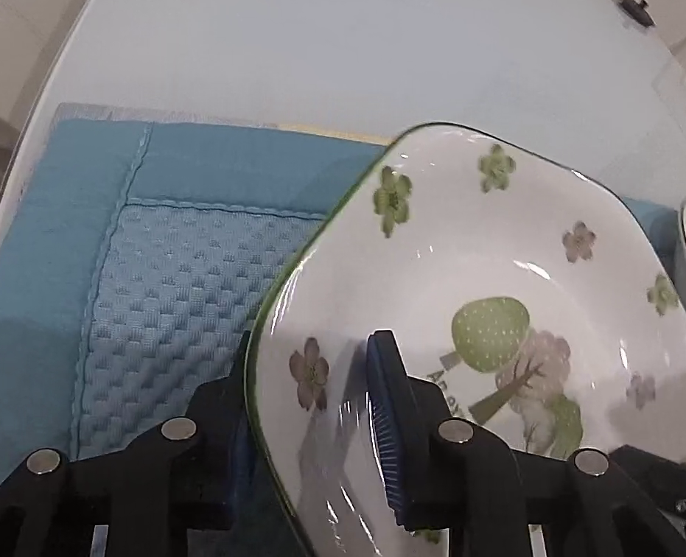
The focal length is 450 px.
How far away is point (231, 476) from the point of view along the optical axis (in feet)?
0.237

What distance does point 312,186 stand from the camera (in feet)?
0.495

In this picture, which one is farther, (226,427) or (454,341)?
(454,341)

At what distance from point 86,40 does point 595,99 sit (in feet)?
1.150

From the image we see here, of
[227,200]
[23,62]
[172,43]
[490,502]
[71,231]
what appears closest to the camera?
[490,502]

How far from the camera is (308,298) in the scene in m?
0.109

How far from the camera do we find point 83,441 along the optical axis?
0.320ft

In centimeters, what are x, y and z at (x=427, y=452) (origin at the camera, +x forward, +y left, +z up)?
(7.7, -1.6, -3.2)

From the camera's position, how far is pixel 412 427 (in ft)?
0.273

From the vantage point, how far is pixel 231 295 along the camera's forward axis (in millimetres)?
127

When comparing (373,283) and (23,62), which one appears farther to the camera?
(23,62)

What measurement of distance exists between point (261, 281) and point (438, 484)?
0.081 meters

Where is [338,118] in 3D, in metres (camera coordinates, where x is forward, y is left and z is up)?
(0.187, 0.001, 0.069)

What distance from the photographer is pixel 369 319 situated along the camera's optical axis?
0.130m

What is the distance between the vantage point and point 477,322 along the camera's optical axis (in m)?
0.152

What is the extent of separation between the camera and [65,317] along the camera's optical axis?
0.107m

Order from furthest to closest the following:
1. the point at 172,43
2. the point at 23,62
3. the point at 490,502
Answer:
1. the point at 23,62
2. the point at 172,43
3. the point at 490,502

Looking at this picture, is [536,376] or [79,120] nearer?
[79,120]

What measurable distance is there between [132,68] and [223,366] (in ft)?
0.438

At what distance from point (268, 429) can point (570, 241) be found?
0.461ft

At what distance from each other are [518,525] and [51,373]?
11.1cm

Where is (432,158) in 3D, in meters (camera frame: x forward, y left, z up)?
(0.139, -0.029, 0.038)

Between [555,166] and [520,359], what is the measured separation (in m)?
0.075
